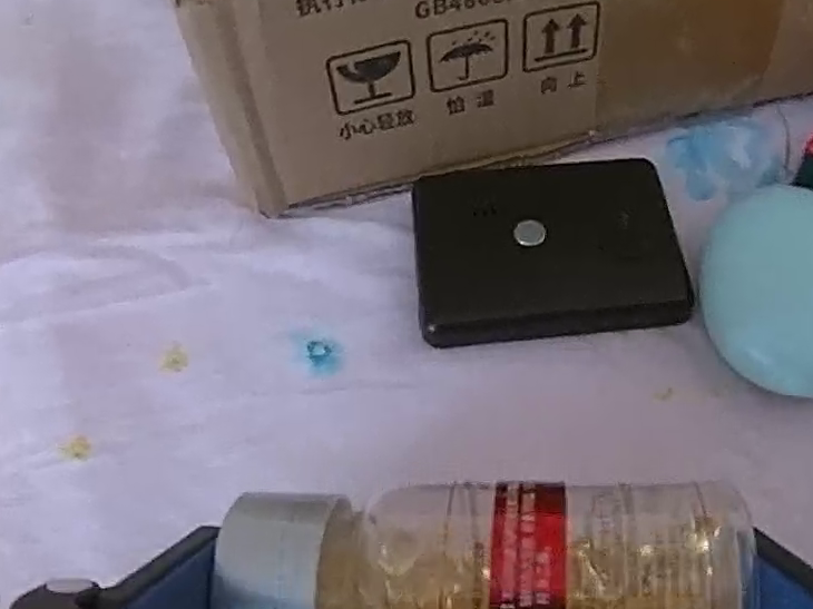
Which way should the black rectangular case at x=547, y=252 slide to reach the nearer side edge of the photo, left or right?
right
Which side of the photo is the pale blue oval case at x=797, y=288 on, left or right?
right
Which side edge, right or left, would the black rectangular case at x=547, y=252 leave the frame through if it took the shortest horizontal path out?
right
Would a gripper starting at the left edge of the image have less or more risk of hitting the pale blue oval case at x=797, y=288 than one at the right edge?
less
